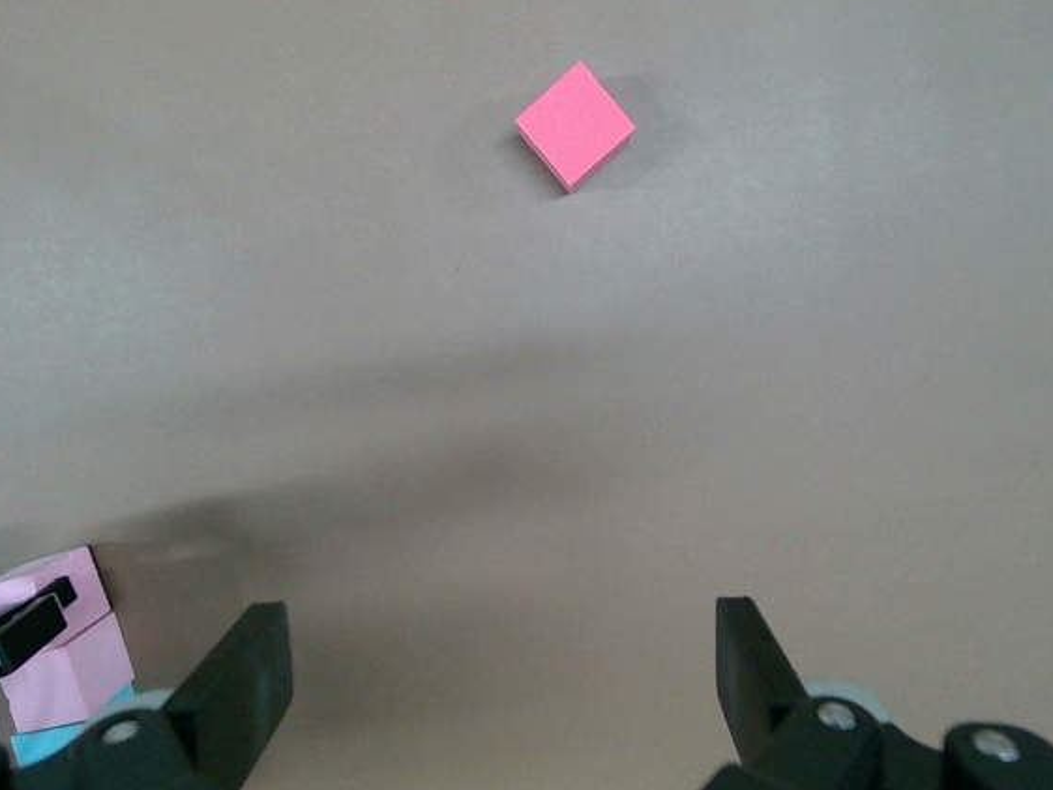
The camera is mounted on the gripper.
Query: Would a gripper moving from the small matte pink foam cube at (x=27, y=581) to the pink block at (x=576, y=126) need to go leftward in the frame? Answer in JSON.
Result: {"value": "no"}
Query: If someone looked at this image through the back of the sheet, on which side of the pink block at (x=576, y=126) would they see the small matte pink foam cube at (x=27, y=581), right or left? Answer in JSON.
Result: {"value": "right"}
